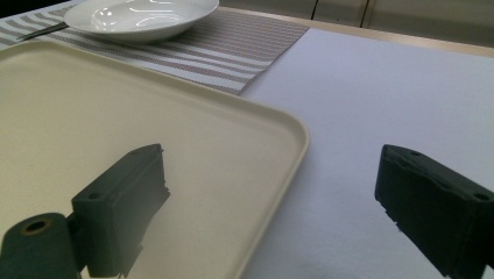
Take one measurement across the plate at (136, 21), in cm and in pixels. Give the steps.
True size ≈ 15.9 cm
Edges: (65, 22), (195, 22)
Apparent size = 195 - 65 = 130 px
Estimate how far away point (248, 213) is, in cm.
15.6
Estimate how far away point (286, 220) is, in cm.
15.6
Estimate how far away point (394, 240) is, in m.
0.146
